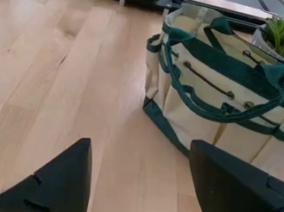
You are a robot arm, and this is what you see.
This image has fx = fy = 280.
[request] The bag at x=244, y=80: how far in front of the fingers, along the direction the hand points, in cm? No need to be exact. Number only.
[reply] 15
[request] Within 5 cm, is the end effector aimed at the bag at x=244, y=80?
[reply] nope
